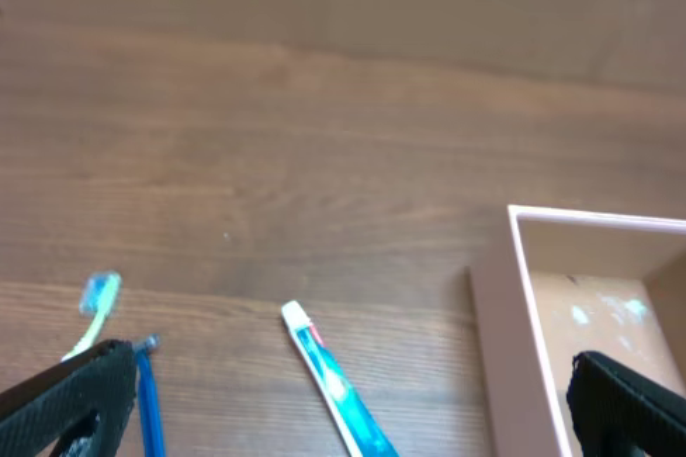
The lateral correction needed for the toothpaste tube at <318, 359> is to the left.
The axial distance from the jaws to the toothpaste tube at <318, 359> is 19.5 cm.
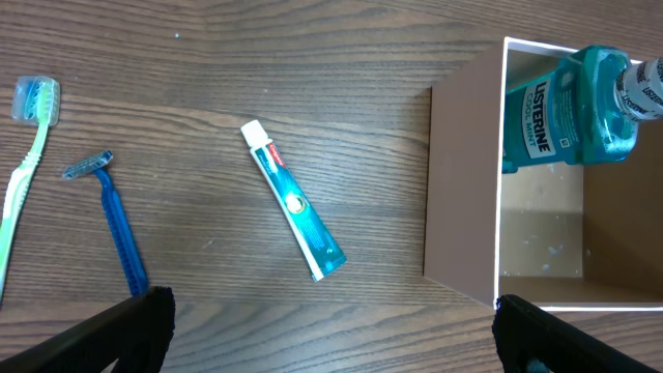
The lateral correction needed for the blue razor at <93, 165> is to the left.
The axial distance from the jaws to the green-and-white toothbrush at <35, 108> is 17.5 cm.
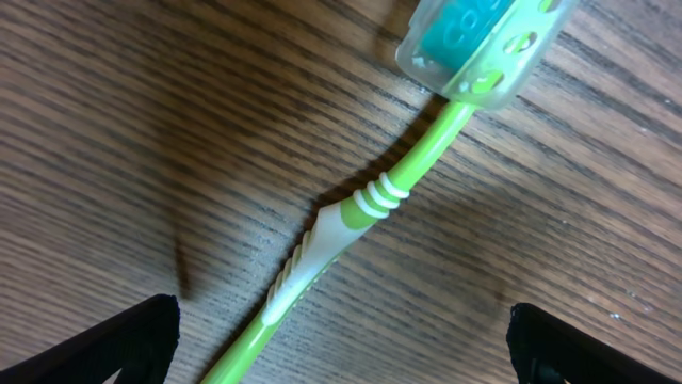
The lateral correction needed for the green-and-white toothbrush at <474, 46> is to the right.
